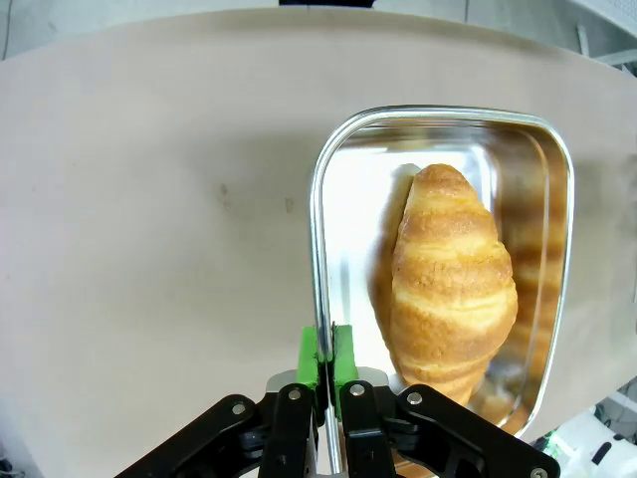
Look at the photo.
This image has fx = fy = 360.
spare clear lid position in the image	Not in the image.
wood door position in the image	Not in frame.
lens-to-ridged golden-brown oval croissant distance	0.153 meters.
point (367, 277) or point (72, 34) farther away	Point (72, 34).
